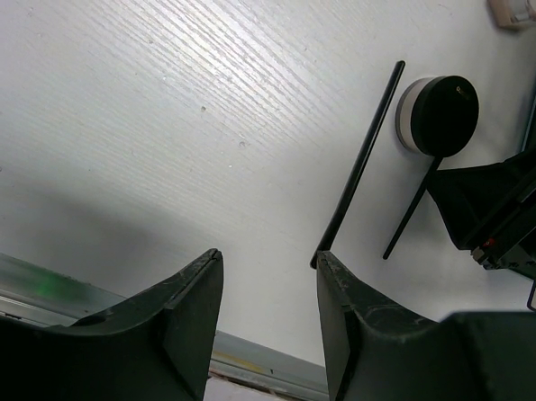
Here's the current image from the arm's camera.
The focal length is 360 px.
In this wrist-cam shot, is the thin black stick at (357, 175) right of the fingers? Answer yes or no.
yes
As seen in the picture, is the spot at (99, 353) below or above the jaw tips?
below
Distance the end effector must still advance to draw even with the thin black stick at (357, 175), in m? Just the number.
0.126
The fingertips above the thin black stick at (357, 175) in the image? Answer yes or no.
no
